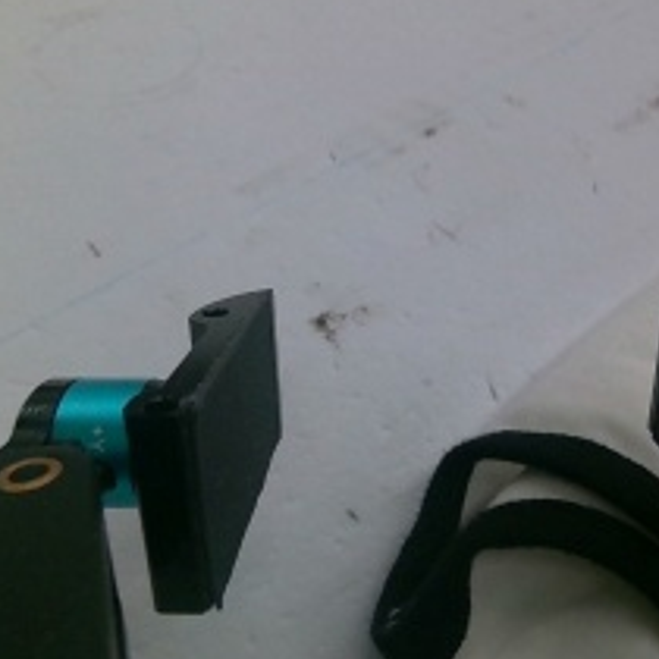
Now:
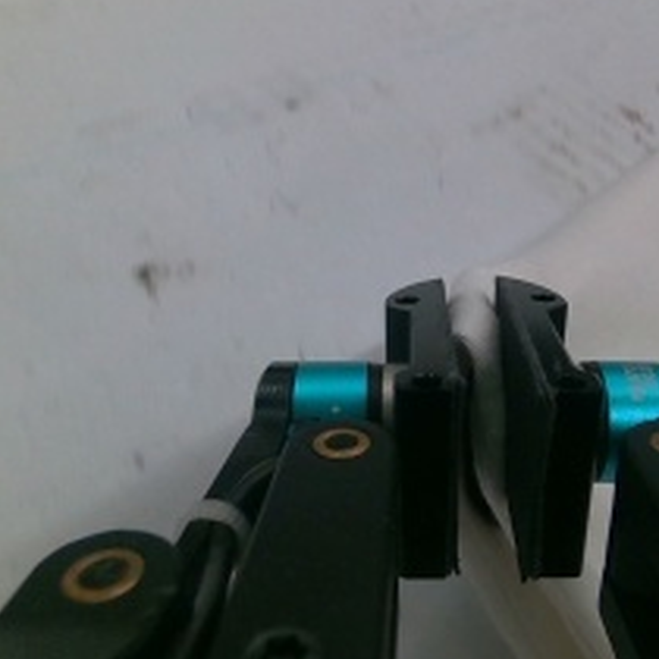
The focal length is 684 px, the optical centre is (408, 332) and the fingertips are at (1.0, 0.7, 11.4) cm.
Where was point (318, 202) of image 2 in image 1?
[476, 226]
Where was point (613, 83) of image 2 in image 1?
out of view
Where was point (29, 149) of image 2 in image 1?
[194, 215]
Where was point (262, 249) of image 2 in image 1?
[430, 282]
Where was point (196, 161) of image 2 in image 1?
[349, 203]
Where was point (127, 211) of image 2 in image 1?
[293, 262]
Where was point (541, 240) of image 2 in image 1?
out of view
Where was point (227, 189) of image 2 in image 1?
[384, 226]
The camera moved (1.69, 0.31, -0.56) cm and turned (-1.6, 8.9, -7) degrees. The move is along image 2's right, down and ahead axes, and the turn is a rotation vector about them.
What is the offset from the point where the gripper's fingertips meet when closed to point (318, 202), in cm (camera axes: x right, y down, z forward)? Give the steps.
Same point in image 1: (476, 226)
Lens distortion: small
Corrected for the turn = (476, 226) rotated by (1.6, -8.9, 7) degrees = (383, 210)
Disparity in x = 383 - 318 = 65 px
Pixels from centre = 383 - 408 = -25 px
Depth = (focal length * move right - pixels from centre * move ahead) / disparity = (684 * 1.69 - (-25) * (-0.56)) / 65 = (1155.96 - 14) / 65 = 1141.96 / 65 = 17.6 cm
Right of the camera = (x - centre x) * depth / focal length = (318 - 408) * 17.6 / 684 = -2.3 cm
Down from the camera = (y - centre y) * depth / focal length = (202 - 332) * 17.6 / 684 = -3.3 cm
Offset = (right, down, depth) - fingertips = (-2.3, -3.3, 17.6) - (1.0, 0.7, 11.4) = (-3.3, -4.0, 6.2) cm
If I closed now, would that point be between the fingertips? no
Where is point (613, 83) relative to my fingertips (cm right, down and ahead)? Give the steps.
Same point in image 1: out of view, so can't triangulate
Depth: about 25.8 cm
Right of the camera = (x - centre x) * depth / focal length = (613 - 408) * 25.8 / 684 = 7.7 cm
Down from the camera = (y - centre y) * depth / focal length = (83 - 332) * 25.8 / 684 = -9.4 cm
Offset = (right, down, depth) - fingertips = (7.7, -9.4, 25.8) - (1.0, 0.7, 11.4) = (6.7, -10.1, 14.4) cm
If I closed now, would that point be between the fingertips? no
